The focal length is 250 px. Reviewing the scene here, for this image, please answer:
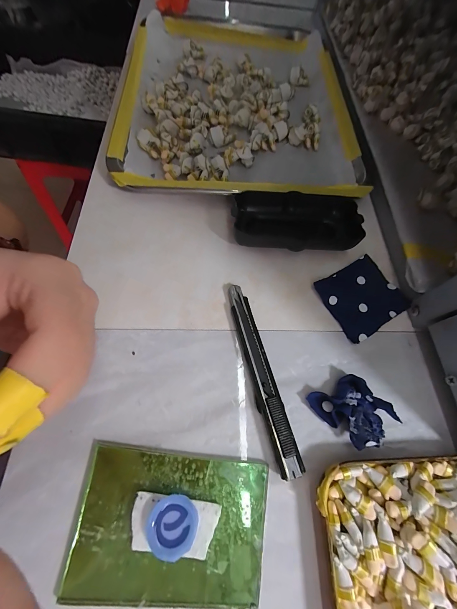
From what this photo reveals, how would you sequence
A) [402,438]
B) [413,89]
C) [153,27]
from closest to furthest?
1. [402,438]
2. [413,89]
3. [153,27]

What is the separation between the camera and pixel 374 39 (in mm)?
335

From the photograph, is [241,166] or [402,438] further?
[241,166]

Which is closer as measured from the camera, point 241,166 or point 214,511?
point 214,511

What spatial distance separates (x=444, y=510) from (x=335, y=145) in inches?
12.81

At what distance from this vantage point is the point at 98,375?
170mm

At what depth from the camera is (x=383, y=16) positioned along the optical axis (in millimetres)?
357

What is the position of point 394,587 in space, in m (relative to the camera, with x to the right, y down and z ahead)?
(0.085, 0.144, 0.126)

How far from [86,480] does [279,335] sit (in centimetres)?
15.5

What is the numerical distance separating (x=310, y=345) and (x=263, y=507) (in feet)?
0.36

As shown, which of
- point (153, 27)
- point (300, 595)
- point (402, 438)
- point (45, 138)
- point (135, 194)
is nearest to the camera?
point (300, 595)

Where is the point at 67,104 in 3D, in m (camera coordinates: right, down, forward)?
(-0.447, -0.555, 0.684)

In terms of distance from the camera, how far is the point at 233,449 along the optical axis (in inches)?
6.26

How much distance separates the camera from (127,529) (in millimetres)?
135

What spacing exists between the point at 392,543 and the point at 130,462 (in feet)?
0.49

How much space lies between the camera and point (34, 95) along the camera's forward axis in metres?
0.69

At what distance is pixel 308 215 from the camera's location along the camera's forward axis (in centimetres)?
23.4

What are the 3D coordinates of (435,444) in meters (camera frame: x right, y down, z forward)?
(0.143, 0.096, 0.170)

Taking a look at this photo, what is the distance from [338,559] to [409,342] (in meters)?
0.15

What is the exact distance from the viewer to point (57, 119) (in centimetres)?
51.4

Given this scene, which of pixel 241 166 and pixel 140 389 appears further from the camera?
pixel 241 166

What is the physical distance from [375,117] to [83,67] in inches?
33.25

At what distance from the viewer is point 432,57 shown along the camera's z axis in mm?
287
